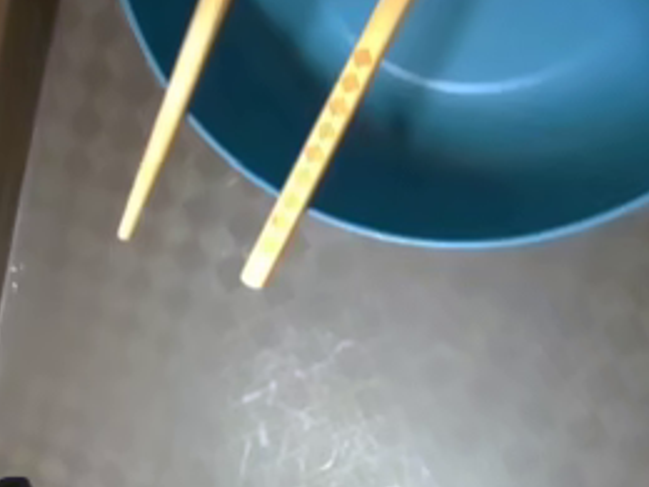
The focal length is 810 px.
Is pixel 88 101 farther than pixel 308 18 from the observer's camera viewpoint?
Yes

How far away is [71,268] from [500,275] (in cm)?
16.2

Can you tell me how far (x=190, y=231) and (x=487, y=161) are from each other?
0.367ft

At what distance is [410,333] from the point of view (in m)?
0.274

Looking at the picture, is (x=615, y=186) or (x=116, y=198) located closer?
(x=615, y=186)

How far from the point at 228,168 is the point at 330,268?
51 mm

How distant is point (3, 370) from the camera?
333 millimetres

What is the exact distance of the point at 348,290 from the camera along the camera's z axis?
0.280 metres

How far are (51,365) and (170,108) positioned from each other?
0.471ft

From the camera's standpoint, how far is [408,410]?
279mm

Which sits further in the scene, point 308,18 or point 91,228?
point 91,228

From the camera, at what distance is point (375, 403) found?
0.282 metres

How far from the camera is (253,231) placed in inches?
11.33

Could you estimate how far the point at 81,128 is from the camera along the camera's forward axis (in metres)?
0.304

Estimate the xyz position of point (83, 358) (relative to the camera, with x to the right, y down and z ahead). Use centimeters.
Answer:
(-9.3, 4.4, 31.9)

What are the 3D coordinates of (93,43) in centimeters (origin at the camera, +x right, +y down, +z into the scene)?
(-8.3, -7.2, 29.8)

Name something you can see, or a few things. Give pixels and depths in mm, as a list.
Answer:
- plate (630, 28): 235 mm

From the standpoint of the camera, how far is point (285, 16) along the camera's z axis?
10.52 inches
